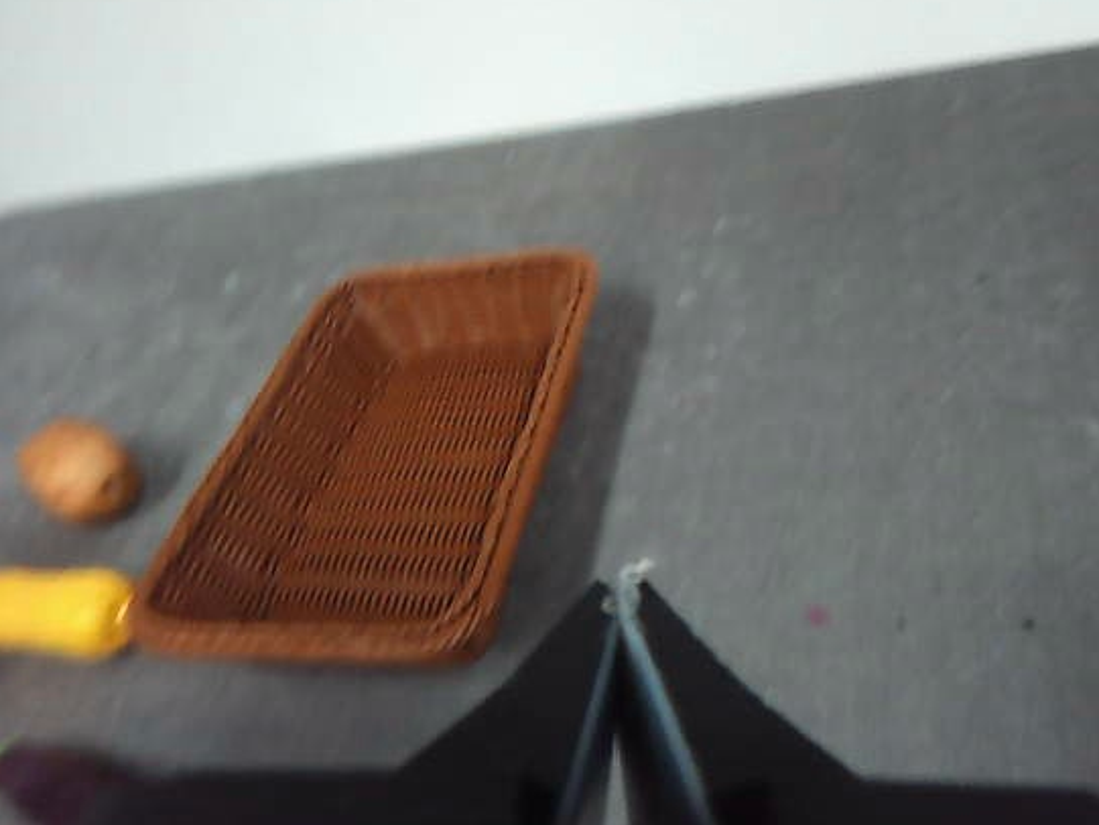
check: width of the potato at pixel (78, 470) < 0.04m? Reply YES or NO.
NO

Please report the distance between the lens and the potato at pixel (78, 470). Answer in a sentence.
Seen from the camera, the potato at pixel (78, 470) lies at a depth of 55.7cm.

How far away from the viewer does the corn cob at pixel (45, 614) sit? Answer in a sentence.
The range from the camera to the corn cob at pixel (45, 614) is 49.1cm.

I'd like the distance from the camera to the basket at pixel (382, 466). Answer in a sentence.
The distance from the camera to the basket at pixel (382, 466) is 55.4cm.

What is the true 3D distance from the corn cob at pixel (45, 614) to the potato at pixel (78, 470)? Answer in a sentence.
The distance separating the corn cob at pixel (45, 614) and the potato at pixel (78, 470) is roughly 10.1cm.

